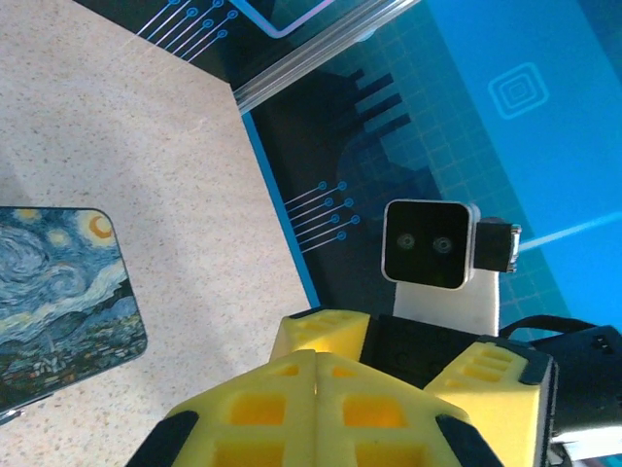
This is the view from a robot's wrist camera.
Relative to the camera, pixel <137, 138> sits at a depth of 19.6 in.
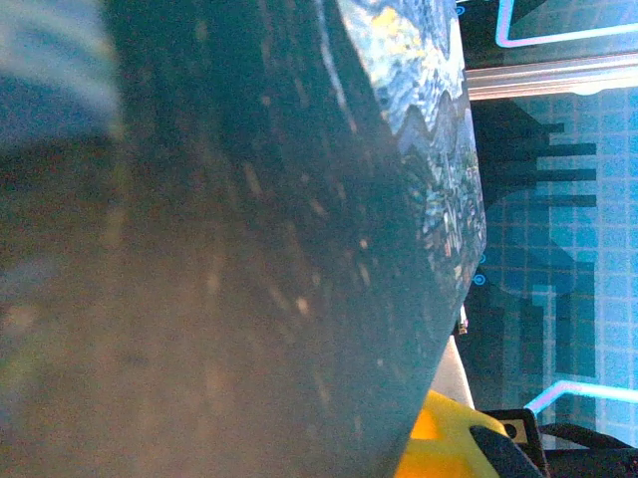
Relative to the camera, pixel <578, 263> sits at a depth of 23.9 in.
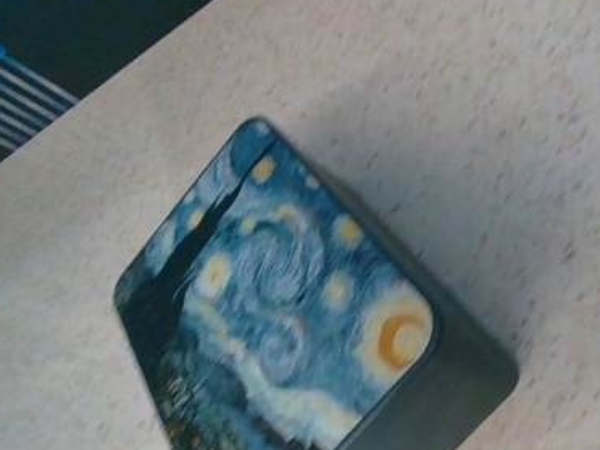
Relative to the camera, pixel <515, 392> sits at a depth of 10.2 in.
